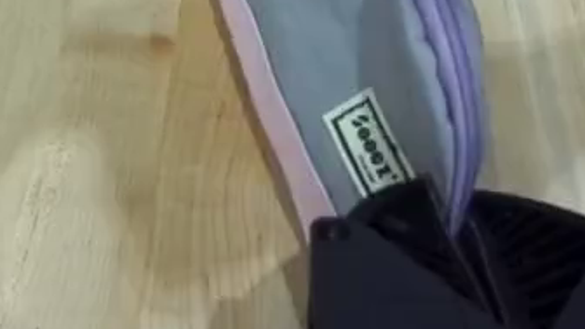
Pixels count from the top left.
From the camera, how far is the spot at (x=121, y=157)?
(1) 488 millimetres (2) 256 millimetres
2
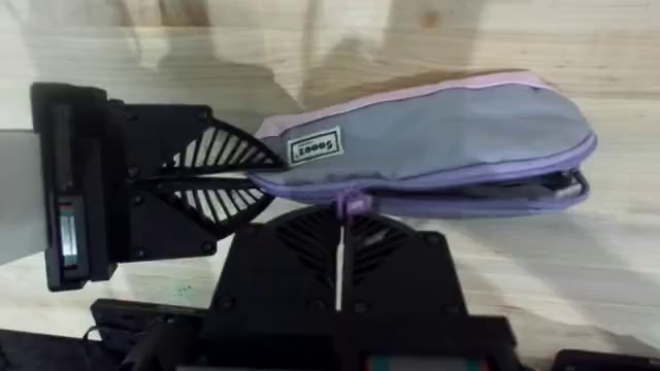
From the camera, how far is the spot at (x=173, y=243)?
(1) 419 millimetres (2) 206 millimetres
2
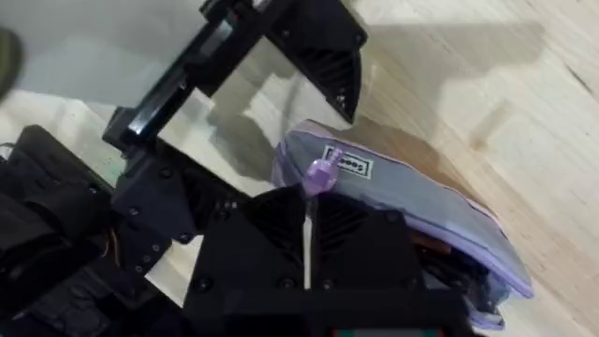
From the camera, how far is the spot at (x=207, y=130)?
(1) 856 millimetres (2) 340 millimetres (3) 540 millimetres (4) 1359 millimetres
2
